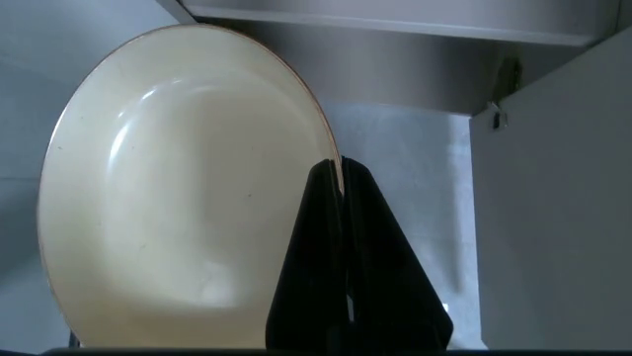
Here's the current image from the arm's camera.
**What's the depth of the spot at (167, 277) in this frame?
1) 0.157 meters
2) 0.233 meters**
1) 0.157 meters

**Camera distance of the spot at (599, 132)?
1) 0.135 meters
2) 0.236 meters
3) 0.412 meters**
2) 0.236 meters

**Which one's further back, the spot at (487, 191) or the spot at (146, 77)?
1) the spot at (487, 191)
2) the spot at (146, 77)**
1) the spot at (487, 191)

**Give the 3D distance separating the spot at (599, 132) and the spot at (146, 77).
1) 0.303 meters
2) 0.138 meters**
1) 0.303 meters

**Give the depth of the spot at (231, 292) relative to the camera.
1) 0.566 meters
2) 0.152 meters
3) 0.294 meters**
2) 0.152 meters

**Depth order question: does the spot at (141, 236) come after the spot at (448, 119) going away from the camera?
1) No
2) Yes**
1) No

**What distance is there between the spot at (487, 191) and the spot at (167, 277)?
1) 0.094 meters
2) 0.045 meters
3) 0.418 meters
4) 0.198 meters**
3) 0.418 meters

**Give me the direct distance from the spot at (231, 292) to the spot at (448, 119).
1) 1.825 meters
2) 0.616 meters
3) 1.061 meters
4) 0.358 meters**
2) 0.616 meters

